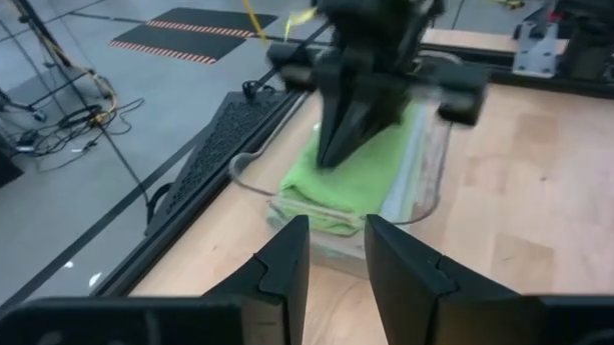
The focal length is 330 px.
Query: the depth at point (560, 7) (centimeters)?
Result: 42.4 cm
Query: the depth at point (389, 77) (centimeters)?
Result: 24.6 cm
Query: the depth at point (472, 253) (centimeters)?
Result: 30.6 cm
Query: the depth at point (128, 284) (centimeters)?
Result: 31.7 cm
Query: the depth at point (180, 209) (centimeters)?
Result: 36.8 cm
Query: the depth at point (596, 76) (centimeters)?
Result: 44.4 cm
